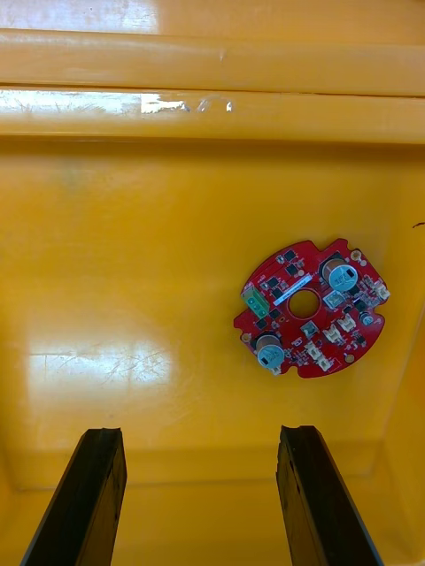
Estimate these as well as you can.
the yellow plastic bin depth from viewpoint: 18 centimeters
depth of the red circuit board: 22 centimeters
